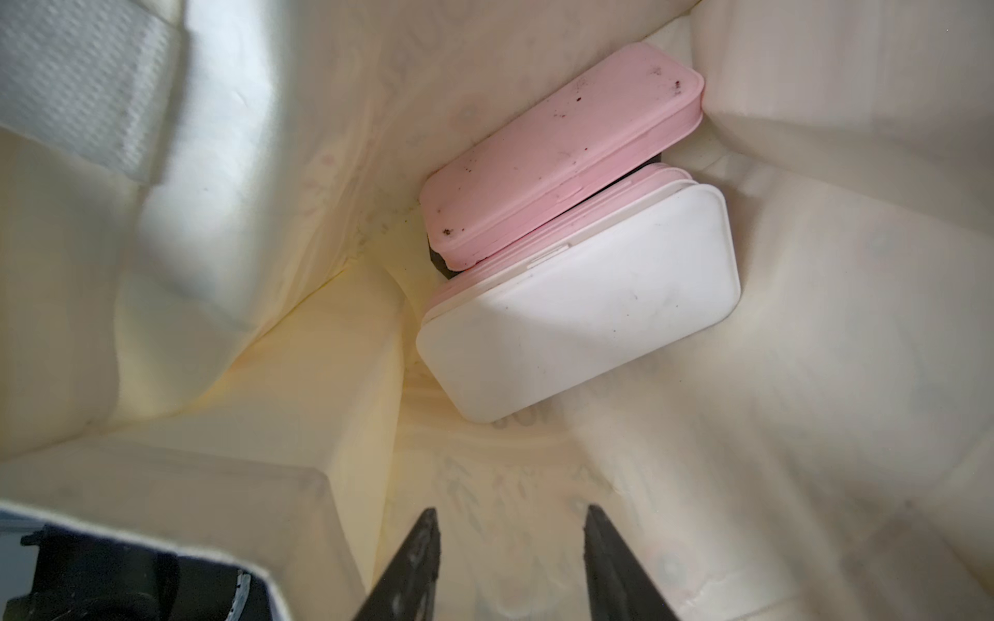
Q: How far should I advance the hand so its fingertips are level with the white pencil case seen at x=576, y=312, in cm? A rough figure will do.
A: Roughly 14 cm.
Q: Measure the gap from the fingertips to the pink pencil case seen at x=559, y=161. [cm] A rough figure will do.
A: Something like 20 cm.
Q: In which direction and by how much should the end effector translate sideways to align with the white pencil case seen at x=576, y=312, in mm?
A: Just about 46 mm right.
